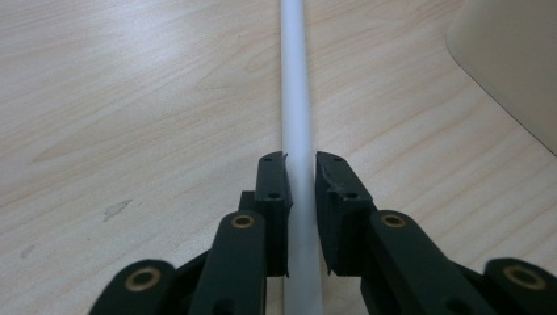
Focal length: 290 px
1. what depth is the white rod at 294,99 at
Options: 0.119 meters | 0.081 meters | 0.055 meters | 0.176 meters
0.119 meters
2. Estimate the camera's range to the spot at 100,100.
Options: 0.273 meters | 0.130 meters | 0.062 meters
0.130 meters
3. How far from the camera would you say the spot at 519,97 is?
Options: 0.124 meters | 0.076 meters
0.124 meters
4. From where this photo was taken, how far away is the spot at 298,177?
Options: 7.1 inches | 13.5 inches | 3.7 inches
3.7 inches
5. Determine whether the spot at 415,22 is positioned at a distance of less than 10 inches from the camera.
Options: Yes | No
Yes
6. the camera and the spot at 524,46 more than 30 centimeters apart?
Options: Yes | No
No
